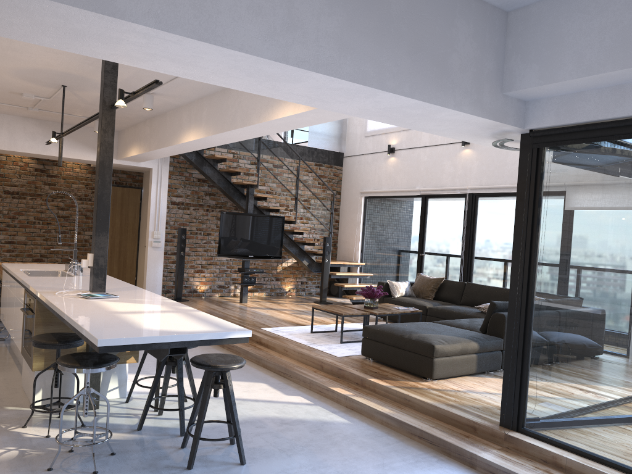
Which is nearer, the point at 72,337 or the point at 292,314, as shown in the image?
the point at 72,337

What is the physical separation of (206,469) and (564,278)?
256 cm

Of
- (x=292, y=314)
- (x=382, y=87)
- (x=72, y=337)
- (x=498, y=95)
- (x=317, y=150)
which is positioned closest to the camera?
(x=382, y=87)

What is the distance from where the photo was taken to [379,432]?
13.6 feet

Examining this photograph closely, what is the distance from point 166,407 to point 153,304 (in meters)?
1.08

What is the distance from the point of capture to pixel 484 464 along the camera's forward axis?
351 centimetres

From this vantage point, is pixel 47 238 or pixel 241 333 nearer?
pixel 241 333

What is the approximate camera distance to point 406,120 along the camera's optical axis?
3599 mm

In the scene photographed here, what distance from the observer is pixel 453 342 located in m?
5.05

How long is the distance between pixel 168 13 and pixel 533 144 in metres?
2.51

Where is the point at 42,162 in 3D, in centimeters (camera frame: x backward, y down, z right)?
(-967, -147, -484)

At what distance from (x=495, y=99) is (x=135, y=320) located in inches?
101

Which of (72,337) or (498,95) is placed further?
(72,337)

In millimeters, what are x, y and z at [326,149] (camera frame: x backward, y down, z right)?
(-10962, -1930, 204)

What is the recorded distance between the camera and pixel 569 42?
313 centimetres

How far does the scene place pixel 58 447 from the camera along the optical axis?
10.5ft

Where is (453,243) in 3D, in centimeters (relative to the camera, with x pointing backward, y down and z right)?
(-894, -3, 225)

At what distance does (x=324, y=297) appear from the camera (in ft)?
32.4

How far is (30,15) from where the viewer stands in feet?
7.06

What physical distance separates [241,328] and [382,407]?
1853 mm

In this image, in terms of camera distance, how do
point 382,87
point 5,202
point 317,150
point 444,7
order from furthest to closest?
point 317,150 → point 5,202 → point 444,7 → point 382,87

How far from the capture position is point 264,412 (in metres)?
4.41

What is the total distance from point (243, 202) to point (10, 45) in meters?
5.20
